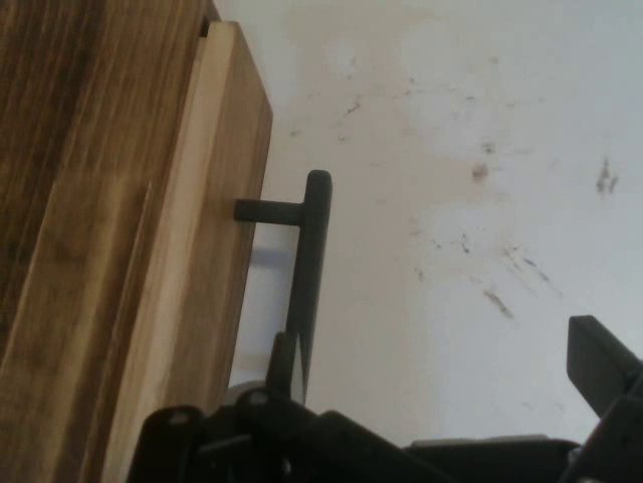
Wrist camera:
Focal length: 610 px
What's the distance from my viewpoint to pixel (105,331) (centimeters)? 27 cm.
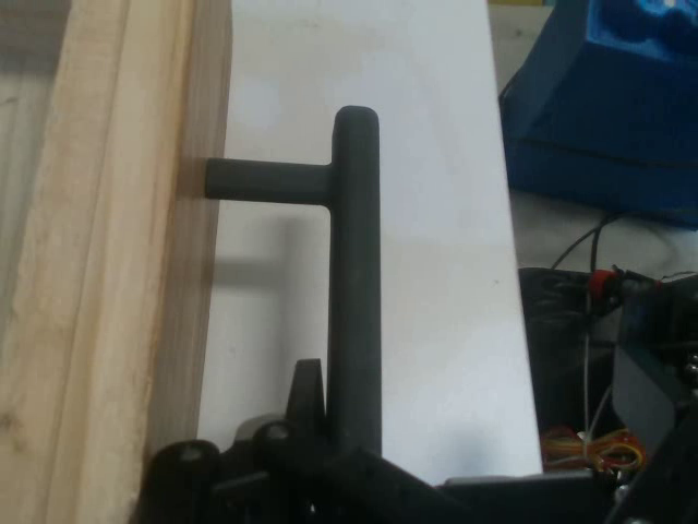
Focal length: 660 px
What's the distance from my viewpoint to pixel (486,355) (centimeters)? 28 cm.
